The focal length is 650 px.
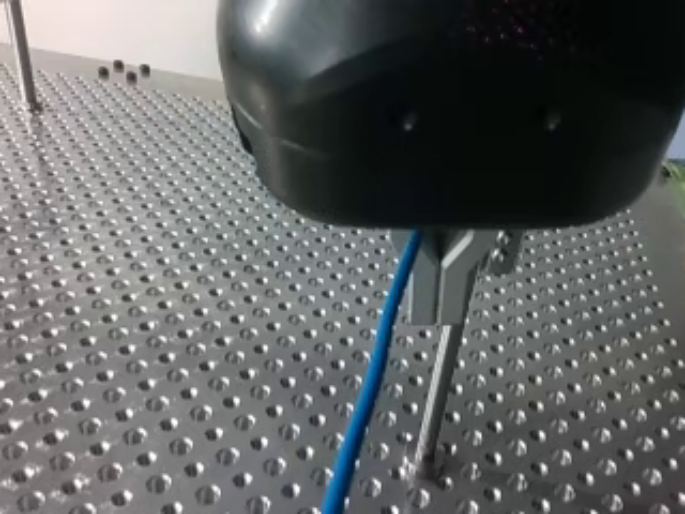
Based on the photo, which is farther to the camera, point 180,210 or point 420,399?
point 180,210

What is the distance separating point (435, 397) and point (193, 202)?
26.8 cm

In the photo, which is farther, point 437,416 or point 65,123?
point 65,123

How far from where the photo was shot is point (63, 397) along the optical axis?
0.29 m

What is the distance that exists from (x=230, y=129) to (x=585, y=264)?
0.33 m

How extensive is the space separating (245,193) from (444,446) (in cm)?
26.1

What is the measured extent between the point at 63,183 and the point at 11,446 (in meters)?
0.25

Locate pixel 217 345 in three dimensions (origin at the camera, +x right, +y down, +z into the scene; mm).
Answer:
(-63, 45, 331)

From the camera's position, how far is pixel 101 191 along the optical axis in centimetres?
46.1

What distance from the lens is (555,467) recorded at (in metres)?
0.28

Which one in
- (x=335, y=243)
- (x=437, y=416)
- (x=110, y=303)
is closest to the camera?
(x=437, y=416)

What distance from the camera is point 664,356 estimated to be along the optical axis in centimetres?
35.2

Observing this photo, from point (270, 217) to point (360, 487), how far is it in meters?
0.24

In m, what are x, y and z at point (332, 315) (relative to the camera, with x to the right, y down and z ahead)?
(-0.005, 0.033, 0.360)

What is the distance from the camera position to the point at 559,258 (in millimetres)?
441

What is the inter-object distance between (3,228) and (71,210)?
4.1 centimetres

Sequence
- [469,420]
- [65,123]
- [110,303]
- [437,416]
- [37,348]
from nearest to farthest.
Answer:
1. [437,416]
2. [469,420]
3. [37,348]
4. [110,303]
5. [65,123]

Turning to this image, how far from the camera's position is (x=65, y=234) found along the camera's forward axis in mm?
409

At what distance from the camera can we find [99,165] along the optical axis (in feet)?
1.63

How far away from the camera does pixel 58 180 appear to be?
1.549 feet

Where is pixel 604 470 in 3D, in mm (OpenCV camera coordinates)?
(117, 95, 282)

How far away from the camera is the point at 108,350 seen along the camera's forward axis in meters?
0.32

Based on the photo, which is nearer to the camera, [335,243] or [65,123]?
[335,243]
